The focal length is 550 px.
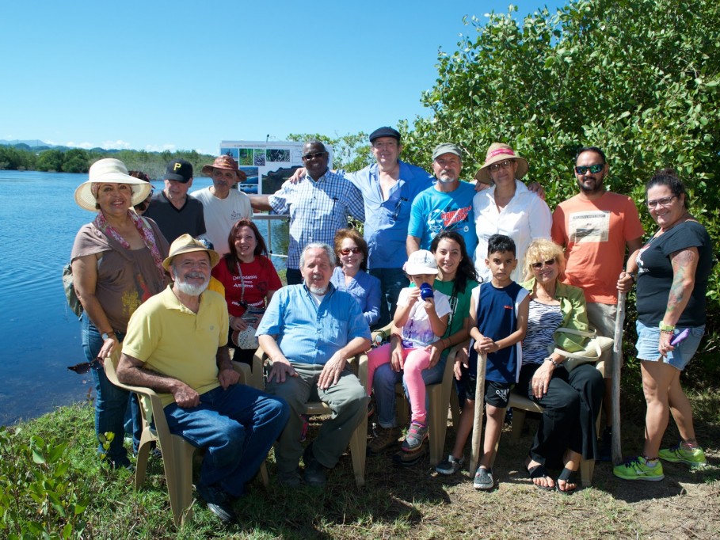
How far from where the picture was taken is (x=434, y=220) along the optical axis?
173 inches

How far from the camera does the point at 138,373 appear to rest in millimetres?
3138

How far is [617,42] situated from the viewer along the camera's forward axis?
4.69 m

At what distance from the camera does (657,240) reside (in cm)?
344

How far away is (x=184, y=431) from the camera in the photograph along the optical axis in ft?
10.2

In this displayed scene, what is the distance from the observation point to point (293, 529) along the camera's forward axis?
10.1 ft

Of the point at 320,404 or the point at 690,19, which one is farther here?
the point at 690,19

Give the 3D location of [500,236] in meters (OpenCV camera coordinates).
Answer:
(0.96, -0.23, 3.70)

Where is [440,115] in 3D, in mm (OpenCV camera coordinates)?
(832, -1600, 5695)

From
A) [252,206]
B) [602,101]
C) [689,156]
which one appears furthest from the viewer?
[252,206]

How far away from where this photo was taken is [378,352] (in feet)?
13.2

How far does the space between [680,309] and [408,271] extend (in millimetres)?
1705

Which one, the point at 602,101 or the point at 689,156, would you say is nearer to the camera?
the point at 689,156

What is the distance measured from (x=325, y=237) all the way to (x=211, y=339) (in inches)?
69.1

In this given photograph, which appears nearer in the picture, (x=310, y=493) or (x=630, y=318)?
(x=310, y=493)

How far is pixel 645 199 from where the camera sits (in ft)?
12.5

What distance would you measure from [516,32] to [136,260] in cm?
382

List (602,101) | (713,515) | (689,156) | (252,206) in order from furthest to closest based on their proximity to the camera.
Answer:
(252,206) > (602,101) > (689,156) > (713,515)

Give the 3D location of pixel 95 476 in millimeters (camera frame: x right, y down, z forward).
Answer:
(-1652, 1290, 3483)

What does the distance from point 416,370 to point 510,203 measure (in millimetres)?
1454

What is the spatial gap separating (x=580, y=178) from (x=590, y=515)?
87.5 inches

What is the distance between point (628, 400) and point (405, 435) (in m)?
2.12

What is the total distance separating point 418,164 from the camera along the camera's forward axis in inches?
239
